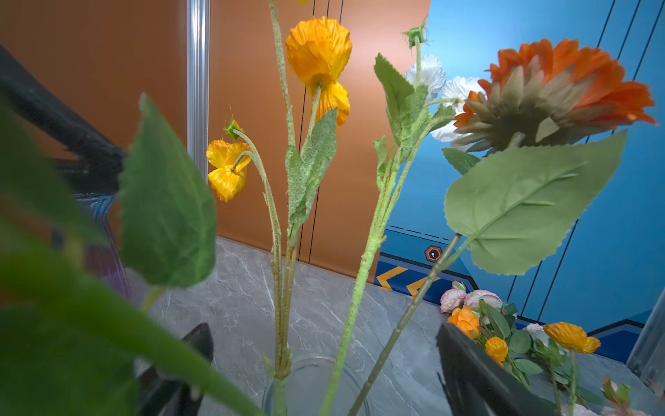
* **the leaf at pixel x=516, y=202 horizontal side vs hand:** Right
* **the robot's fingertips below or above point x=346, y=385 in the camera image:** Above
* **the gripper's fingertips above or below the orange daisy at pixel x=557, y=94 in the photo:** Below
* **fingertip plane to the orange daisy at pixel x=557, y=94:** 10.2 centimeters
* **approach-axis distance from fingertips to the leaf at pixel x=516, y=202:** 6.7 centimeters
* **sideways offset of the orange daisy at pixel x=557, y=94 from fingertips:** 15.4 centimeters right
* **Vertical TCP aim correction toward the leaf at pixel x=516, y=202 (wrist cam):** Up
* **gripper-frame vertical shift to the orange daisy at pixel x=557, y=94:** 7.7 centimeters up
